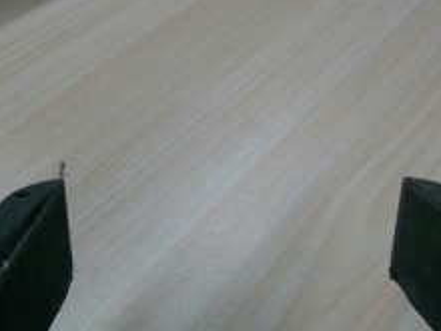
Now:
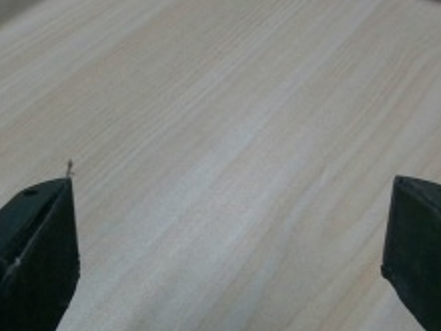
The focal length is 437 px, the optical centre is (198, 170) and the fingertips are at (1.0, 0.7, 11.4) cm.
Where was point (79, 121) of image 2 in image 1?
[125, 97]
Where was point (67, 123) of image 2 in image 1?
[113, 98]
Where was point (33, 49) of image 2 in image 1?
[80, 24]
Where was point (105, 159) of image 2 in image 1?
[152, 135]
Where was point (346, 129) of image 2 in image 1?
[392, 118]
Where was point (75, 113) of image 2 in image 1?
[121, 89]
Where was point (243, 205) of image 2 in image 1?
[289, 187]
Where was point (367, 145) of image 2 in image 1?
[414, 135]
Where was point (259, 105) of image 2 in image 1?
[305, 90]
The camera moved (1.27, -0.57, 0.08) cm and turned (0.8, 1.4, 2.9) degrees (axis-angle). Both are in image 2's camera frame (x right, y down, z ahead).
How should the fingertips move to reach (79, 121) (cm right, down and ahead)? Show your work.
Same point in image 1: (125, 97)
Lens distortion: small
Corrected for the turn = (125, 97) rotated by (-0.8, -1.4, -2.9) degrees = (111, 107)
Parallax in x = 111 - 79 = 32 px
Pixels from centre = 111 - 198 = -87 px
Depth = (focal length * move right - pixels from centre * move ahead) / parallax = (437 * 1.27 - (-87) * 0.08) / 32 = (554.99 - (-6.96)) / 32 = 561.95 / 32 = 17.6 cm
Right of the camera = (x - centre x) * depth / focal length = (79 - 198) * 17.6 / 437 = -4.8 cm
Down from the camera = (y - centre y) * depth / focal length = (121 - 170) * 17.6 / 437 = -2.0 cm
Offset = (right, down, depth) - fingertips = (-4.8, -2.0, 17.6) - (1.0, 0.7, 11.4) = (-5.8, -2.7, 6.2) cm
Is that point where the fingertips would close? no
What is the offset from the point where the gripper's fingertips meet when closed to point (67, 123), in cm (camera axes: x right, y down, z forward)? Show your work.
Same point in image 1: (113, 98)
Lens distortion: small
Corrected for the turn = (113, 98) rotated by (-0.8, -1.4, -2.9) degrees = (99, 109)
Parallax in x = 99 - 67 = 32 px
Pixels from centre = 99 - 198 = -99 px
Depth = (focal length * move right - pixels from centre * move ahead) / parallax = (437 * 1.27 - (-99) * 0.08) / 32 = (554.99 - (-7.92)) / 32 = 562.91 / 32 = 17.6 cm
Right of the camera = (x - centre x) * depth / focal length = (67 - 198) * 17.6 / 437 = -5.3 cm
Down from the camera = (y - centre y) * depth / focal length = (123 - 170) * 17.6 / 437 = -1.9 cm
Offset = (right, down, depth) - fingertips = (-5.3, -1.9, 17.6) - (1.0, 0.7, 11.4) = (-6.3, -2.6, 6.2) cm
Is that point where the fingertips would close? no
